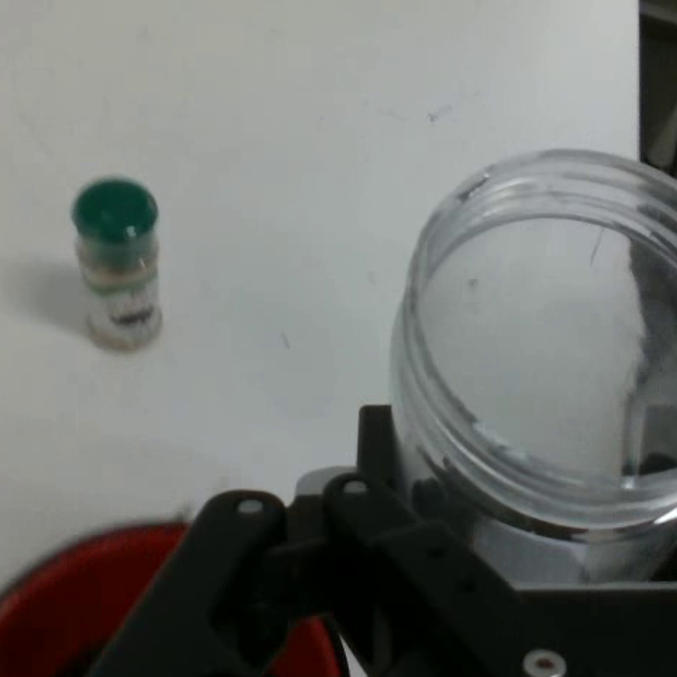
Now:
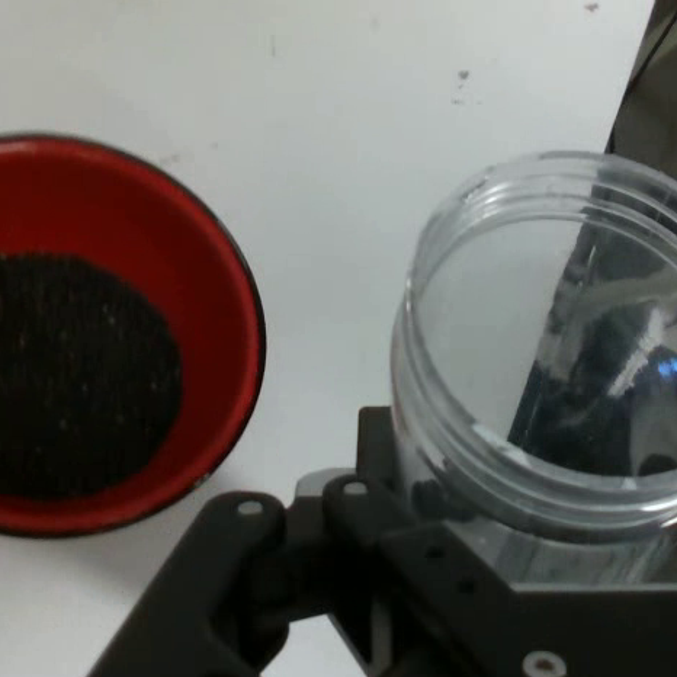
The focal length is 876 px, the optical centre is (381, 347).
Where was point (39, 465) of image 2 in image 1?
out of view
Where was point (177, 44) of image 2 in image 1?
[198, 377]
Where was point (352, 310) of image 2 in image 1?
hidden
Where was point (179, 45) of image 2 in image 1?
[200, 378]
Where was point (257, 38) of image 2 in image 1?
[268, 340]
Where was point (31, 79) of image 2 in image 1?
[78, 467]
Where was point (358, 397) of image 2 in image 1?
hidden
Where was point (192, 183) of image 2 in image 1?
hidden
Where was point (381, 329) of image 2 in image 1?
hidden
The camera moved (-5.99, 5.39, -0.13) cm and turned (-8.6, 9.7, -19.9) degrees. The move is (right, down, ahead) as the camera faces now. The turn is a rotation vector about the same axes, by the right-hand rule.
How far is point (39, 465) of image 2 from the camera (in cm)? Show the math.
In image 1: out of view, so can't triangulate
Depth ≈ 34.0 cm
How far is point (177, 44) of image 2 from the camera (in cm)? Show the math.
In image 1: (198, 377)
Lens distortion: small
Without the rotation = (198, 377) rotated by (8.6, -9.7, 19.9) degrees = (60, 150)
Disparity in x = 60 - 177 = -117 px
Pixels from centre = 60 - 381 = -321 px
Depth = (focal length · move right - pixels from centre · move ahead) / disparity = (876 · (-5.99) - (-321) · (-0.13)) / (-117) = (-5247.24 - 41.73) / (-117) = -5288.97 / (-117) = 45.2 cm
